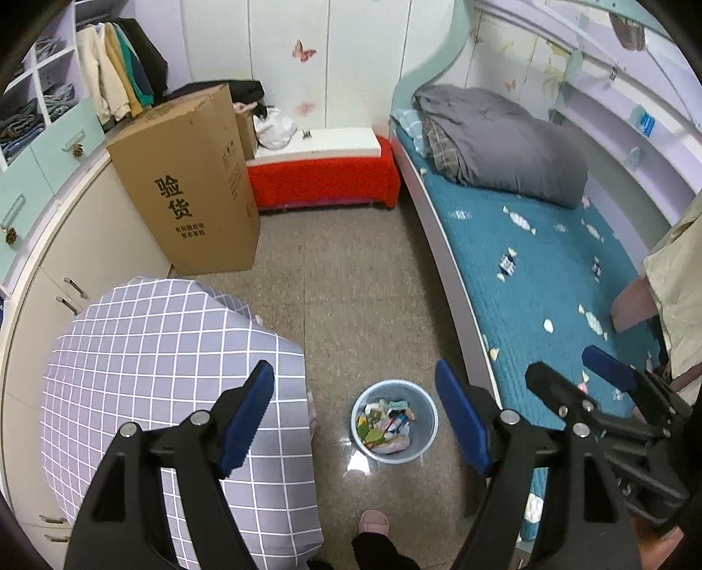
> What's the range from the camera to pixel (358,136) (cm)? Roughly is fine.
129 centimetres.
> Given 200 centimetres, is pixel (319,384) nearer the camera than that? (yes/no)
Yes
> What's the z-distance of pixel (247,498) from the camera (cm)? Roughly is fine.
Somewhere near 22 centimetres.
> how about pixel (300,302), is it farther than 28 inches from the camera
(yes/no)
Yes
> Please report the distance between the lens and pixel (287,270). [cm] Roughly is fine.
Around 127 centimetres.
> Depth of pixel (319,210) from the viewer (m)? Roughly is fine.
1.50 metres.
